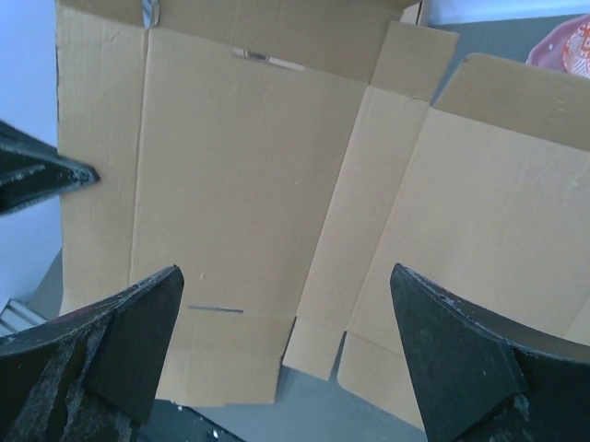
### Must the jaws be moved left so they line up with the box seen at (265, 140)?
Yes

### Along the approach vector, what's the offset from the TCP to the box seen at (265, 140)?
0.161 meters along the approach axis.

